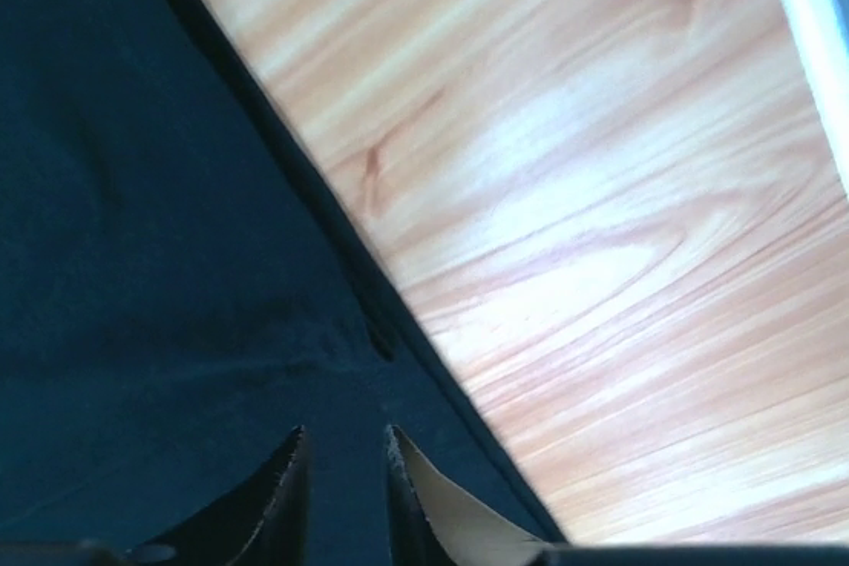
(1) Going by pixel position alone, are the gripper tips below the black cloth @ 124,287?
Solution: Yes.
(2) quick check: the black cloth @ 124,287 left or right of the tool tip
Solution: I'd say left.
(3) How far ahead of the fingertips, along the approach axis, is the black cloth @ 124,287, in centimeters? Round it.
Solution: 6cm more.
